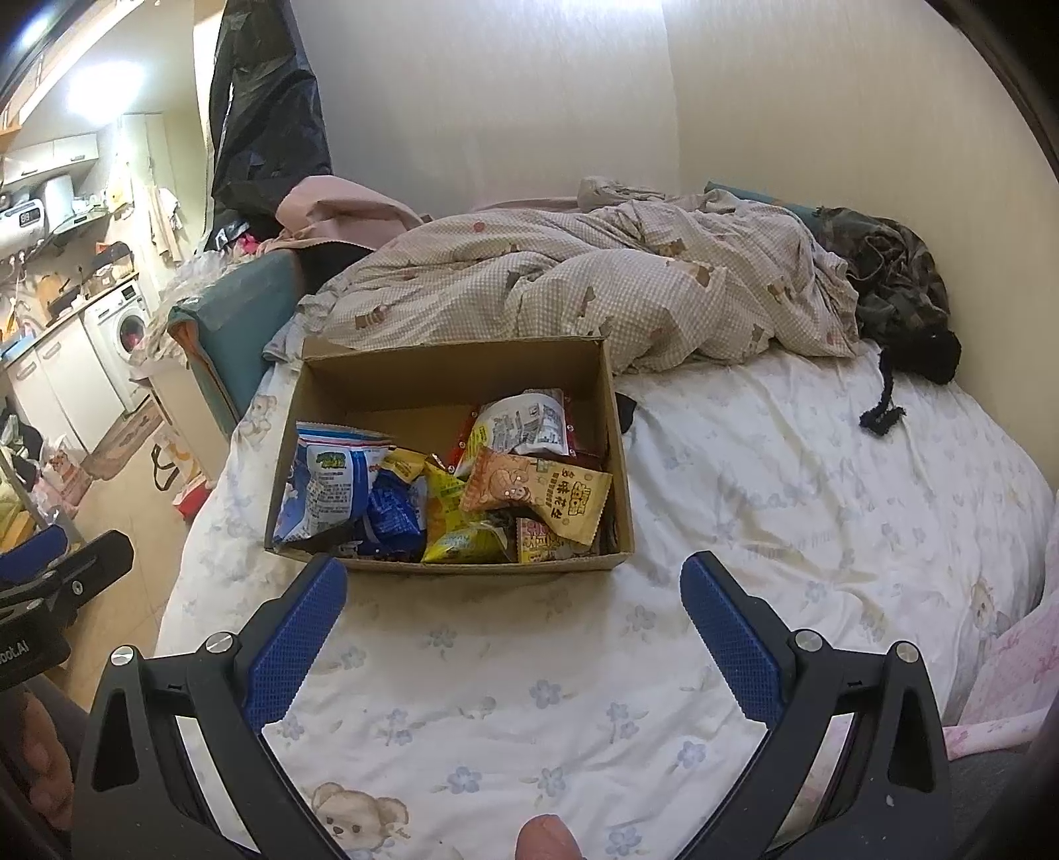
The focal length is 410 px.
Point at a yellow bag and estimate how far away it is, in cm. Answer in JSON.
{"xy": [457, 523], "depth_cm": 32.7}
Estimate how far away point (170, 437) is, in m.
1.039
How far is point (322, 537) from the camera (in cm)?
29.9
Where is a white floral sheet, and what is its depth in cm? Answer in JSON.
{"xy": [795, 477], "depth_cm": 35.6}
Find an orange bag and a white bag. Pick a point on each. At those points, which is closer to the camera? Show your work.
Orange bag: at (537, 493), depth ≈ 30.3 cm
White bag: at (523, 424), depth ≈ 34.0 cm
Compare the depths: 30.3 < 34.0
Answer: orange bag
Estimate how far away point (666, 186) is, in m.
1.508
